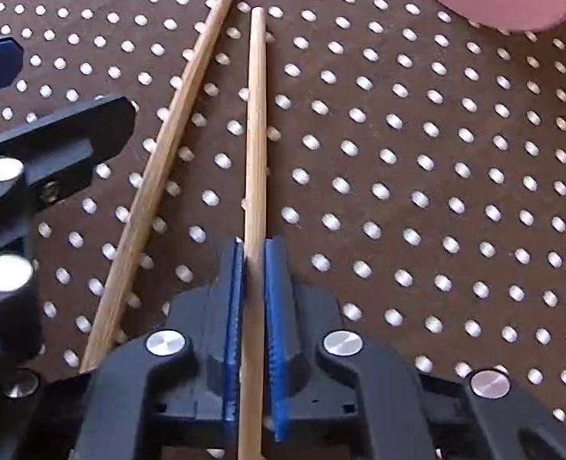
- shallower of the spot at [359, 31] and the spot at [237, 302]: the spot at [237, 302]
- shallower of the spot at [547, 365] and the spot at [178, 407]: the spot at [178, 407]
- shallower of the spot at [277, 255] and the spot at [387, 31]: the spot at [277, 255]
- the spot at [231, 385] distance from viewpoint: 7.7 cm
